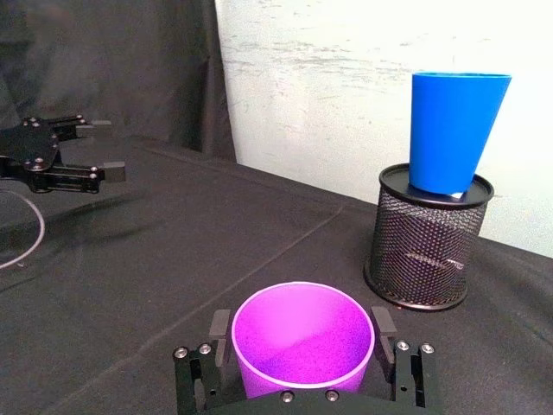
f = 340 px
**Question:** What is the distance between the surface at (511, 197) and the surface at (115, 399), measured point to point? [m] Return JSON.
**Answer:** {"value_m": 0.647}

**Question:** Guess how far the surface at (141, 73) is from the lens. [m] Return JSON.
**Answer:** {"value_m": 0.782}

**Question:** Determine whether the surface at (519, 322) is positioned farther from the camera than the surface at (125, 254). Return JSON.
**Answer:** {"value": false}

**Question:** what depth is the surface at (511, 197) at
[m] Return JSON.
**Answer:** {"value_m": 0.585}

